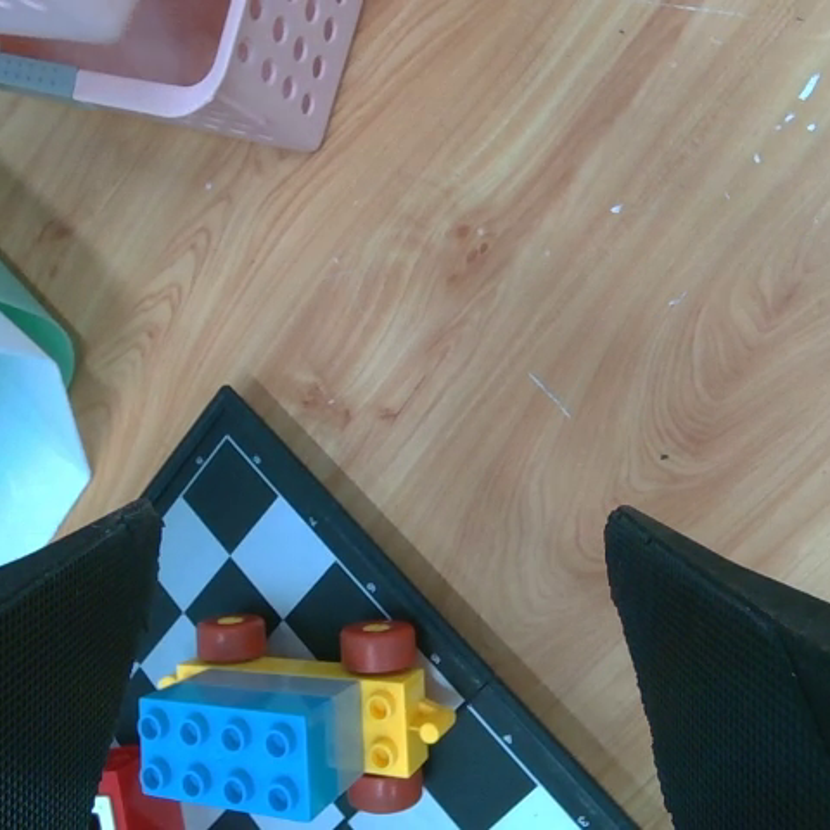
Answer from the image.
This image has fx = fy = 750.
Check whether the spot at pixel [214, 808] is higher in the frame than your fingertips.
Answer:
No.
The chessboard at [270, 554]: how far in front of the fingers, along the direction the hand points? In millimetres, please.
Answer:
About 71 mm.
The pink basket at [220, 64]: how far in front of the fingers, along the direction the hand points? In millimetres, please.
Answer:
About 160 mm.
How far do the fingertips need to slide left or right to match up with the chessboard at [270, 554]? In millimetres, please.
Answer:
46 mm left.
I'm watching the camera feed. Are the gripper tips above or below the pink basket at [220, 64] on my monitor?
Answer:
Below.
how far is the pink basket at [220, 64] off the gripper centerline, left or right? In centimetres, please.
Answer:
5.5 cm left.
